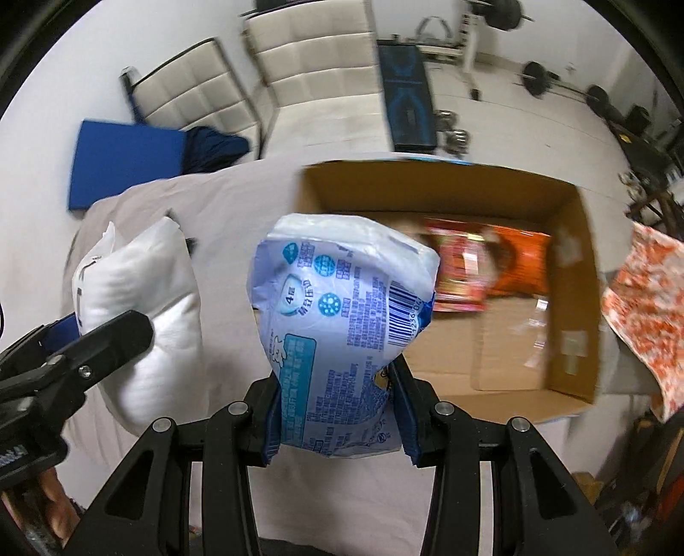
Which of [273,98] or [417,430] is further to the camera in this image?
[273,98]

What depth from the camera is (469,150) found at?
1143 millimetres

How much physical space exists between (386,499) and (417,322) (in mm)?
340

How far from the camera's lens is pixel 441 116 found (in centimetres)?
110.1

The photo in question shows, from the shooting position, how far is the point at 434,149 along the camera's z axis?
1117mm

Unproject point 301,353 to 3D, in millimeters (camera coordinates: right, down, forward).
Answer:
(-12, 20, 81)

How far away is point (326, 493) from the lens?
290 mm

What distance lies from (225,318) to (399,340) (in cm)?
33.6

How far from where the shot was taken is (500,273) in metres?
0.30

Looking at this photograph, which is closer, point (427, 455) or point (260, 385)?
point (427, 455)

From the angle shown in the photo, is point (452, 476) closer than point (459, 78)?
Yes

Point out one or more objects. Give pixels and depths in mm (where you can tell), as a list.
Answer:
- orange-and-white patterned cloth [650, 308]
- red snack packet [460, 274]: 288 mm
- open brown cardboard box [573, 274]
- orange snack packet [520, 265]: 257 mm
- barcode [402, 314]: 85 mm

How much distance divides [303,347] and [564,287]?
354mm

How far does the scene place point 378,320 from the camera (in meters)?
0.08

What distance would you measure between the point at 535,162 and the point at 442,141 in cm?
59.4

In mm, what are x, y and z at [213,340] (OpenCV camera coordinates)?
(-191, 76, 357)

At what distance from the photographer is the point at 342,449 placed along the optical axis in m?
0.09

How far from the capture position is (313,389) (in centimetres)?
8.2
